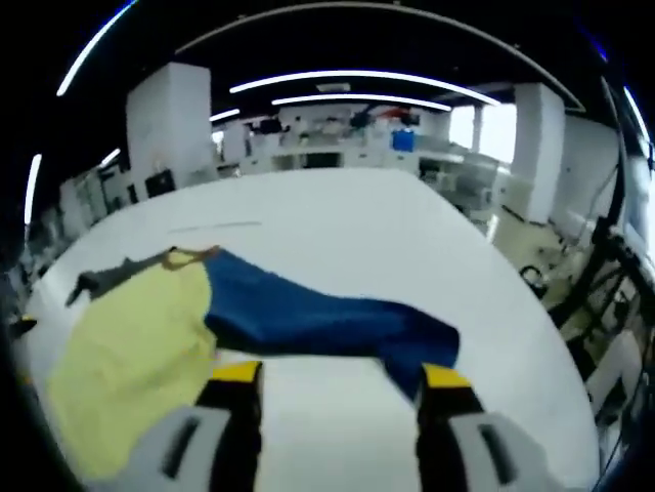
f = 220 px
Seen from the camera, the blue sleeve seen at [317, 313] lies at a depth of 0.7 ft.
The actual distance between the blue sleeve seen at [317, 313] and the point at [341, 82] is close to 21.3 ft.
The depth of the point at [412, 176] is 2.6 ft.
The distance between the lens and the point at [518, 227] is 7.8 ft.
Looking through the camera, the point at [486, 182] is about 5.7 ft away.
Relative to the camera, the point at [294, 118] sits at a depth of 16.7 ft.
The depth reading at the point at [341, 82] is 14.0 ft.
